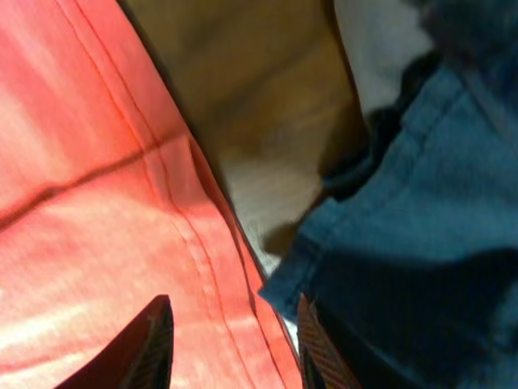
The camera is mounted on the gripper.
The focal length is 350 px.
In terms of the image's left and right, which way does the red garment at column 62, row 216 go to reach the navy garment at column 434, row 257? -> Right.
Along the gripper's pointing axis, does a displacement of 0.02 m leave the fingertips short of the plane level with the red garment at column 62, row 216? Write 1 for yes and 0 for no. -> 1
